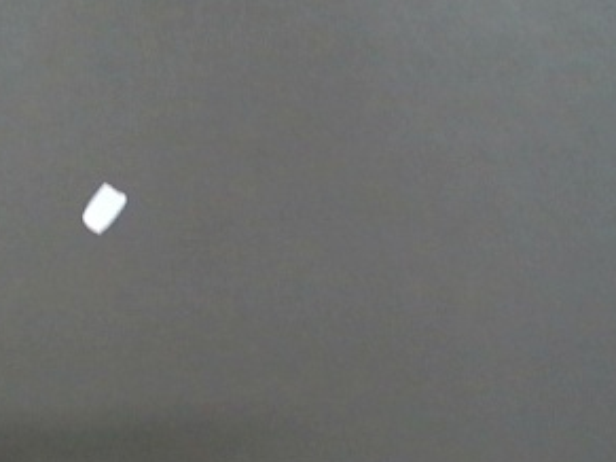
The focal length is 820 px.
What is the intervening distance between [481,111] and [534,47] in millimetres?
49

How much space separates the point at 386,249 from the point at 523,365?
0.115 meters

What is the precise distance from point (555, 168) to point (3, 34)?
0.358m

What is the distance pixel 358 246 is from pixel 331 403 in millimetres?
103

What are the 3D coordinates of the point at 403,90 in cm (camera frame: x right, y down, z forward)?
(5.9, -8.7, 51.1)

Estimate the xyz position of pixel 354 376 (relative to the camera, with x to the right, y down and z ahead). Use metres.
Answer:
(0.030, 0.094, 0.524)

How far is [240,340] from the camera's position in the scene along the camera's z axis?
1.723ft

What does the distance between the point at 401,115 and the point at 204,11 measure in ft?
0.454

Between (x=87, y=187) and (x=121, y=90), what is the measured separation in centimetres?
6.6

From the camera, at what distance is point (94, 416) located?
0.533 metres

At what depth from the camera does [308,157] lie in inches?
20.30

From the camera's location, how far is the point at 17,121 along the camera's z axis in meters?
0.522

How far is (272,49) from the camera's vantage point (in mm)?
512

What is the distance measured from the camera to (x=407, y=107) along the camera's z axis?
0.511 meters

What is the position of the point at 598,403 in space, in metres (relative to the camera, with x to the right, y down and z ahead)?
(0.185, 0.110, 0.519)

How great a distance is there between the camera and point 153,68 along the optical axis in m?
0.516

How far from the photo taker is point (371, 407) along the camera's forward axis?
0.525 metres

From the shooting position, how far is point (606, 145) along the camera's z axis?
50.8cm
